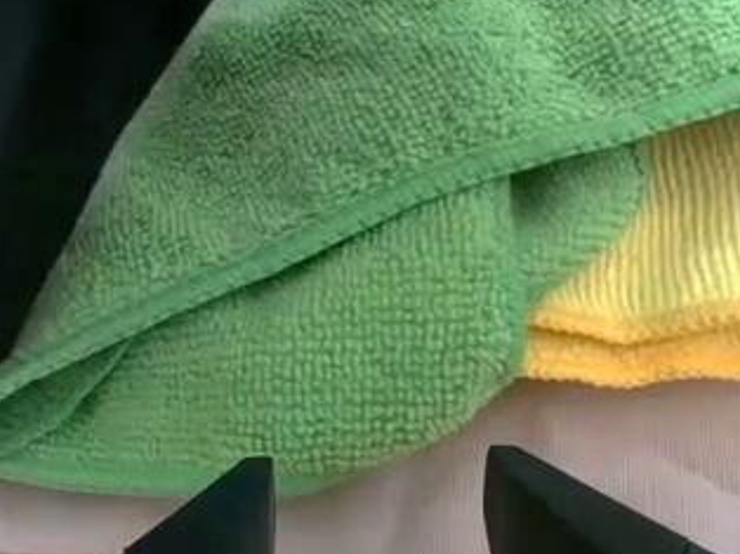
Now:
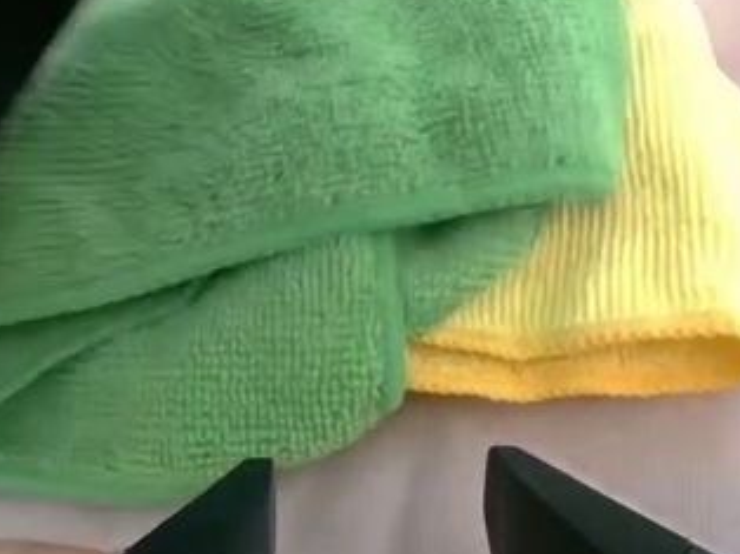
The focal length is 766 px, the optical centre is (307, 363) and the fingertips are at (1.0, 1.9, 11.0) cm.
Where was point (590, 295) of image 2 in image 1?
[694, 274]
